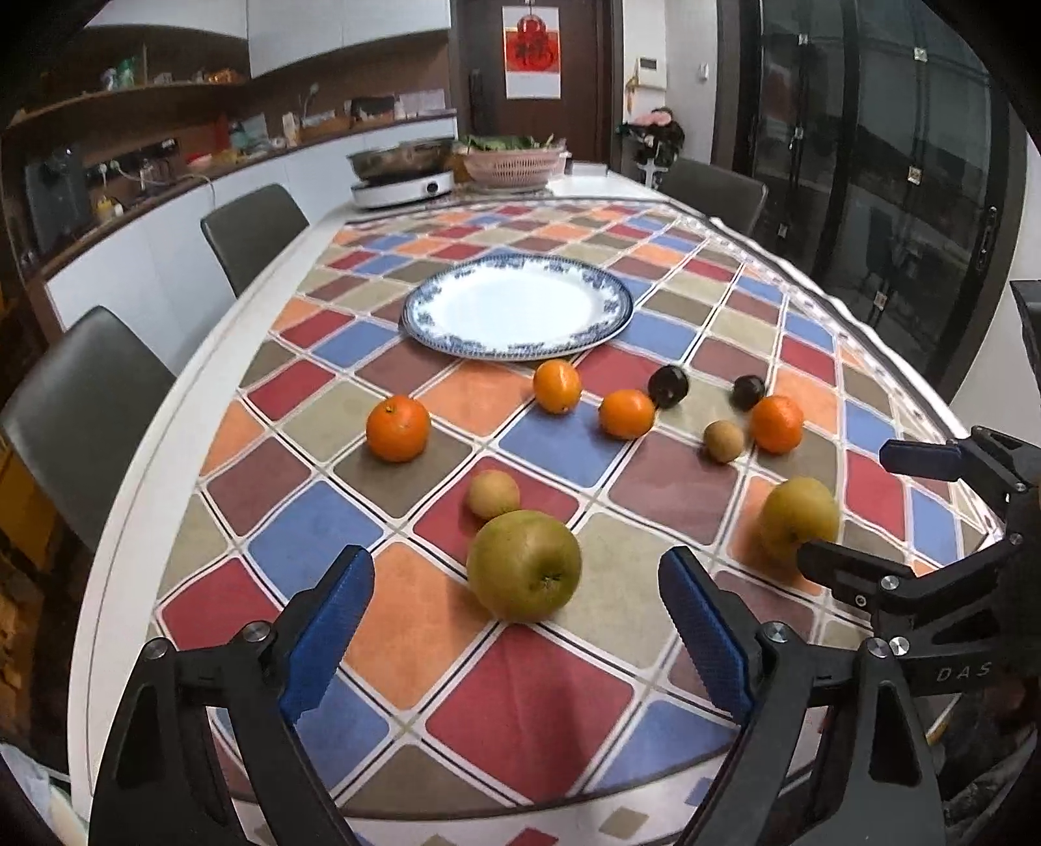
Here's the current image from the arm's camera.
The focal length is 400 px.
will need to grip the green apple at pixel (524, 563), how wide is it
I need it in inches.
roughly 1.9in

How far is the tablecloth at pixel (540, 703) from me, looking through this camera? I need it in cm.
roughly 14.6cm

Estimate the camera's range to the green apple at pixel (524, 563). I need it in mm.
roughly 150mm

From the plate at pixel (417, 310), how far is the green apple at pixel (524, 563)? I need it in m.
roughly 0.290m

